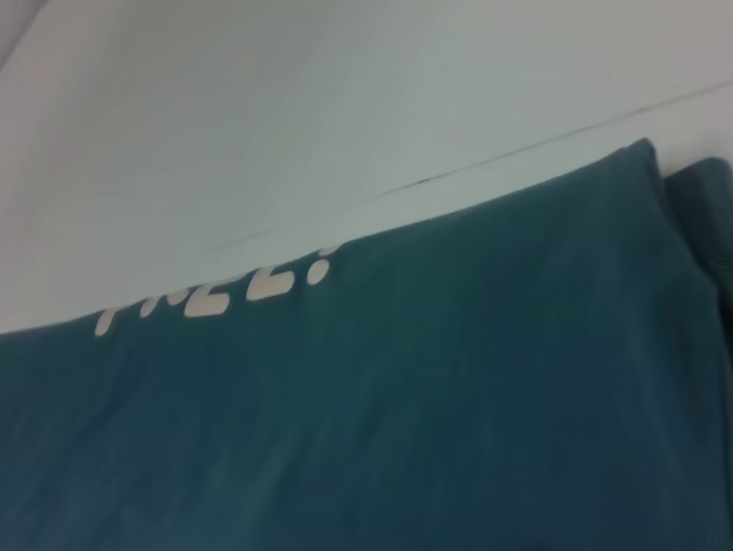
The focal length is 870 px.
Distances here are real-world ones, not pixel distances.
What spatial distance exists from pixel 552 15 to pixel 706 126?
0.14 meters

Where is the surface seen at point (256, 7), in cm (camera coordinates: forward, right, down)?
(72.3, -9.1, -22.1)

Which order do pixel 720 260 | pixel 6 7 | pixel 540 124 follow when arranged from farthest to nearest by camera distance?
pixel 6 7 > pixel 540 124 > pixel 720 260

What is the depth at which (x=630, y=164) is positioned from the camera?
1.167 ft

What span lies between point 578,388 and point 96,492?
0.853ft

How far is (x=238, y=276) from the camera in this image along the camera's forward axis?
0.49 metres

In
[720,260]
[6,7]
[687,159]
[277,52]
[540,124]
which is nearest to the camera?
[720,260]

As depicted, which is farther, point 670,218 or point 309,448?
point 309,448

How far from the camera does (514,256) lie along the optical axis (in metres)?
0.37

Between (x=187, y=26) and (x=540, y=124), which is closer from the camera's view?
(x=540, y=124)

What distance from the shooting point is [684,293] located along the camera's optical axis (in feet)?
1.00

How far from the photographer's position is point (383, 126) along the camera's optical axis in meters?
0.50

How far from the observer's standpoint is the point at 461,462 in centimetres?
31.9

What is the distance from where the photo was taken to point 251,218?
0.52 m

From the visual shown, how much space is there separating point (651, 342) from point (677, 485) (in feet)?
0.17

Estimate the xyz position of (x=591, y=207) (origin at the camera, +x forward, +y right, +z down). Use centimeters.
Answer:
(35.4, 9.1, -2.7)

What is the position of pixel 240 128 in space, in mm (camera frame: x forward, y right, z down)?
(605, -88, -102)

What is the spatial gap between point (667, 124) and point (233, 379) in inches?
9.16

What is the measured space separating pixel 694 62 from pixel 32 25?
97.3cm

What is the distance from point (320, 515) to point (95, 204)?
1.342 ft

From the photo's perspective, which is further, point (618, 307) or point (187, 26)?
point (187, 26)

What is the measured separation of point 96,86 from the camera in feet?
2.76

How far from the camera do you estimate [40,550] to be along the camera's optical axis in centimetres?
43.8
